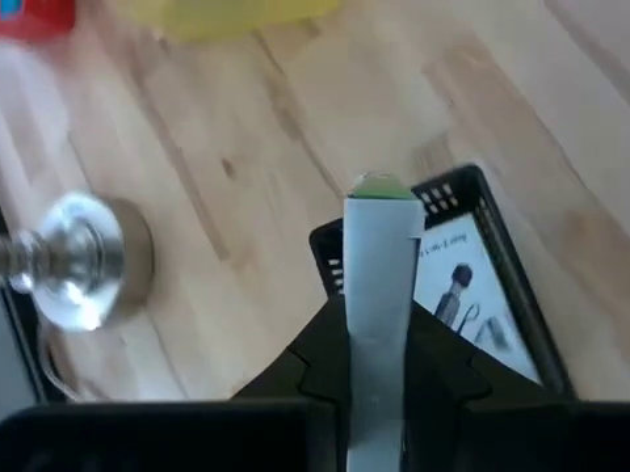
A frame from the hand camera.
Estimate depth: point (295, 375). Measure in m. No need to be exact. 0.06 m
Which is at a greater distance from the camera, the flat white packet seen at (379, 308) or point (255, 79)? point (255, 79)
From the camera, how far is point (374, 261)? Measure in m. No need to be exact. 0.08 m
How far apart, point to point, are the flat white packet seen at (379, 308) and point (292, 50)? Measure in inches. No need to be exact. 13 in
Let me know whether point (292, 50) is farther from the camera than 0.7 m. no
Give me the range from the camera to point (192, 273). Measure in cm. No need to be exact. 38 cm
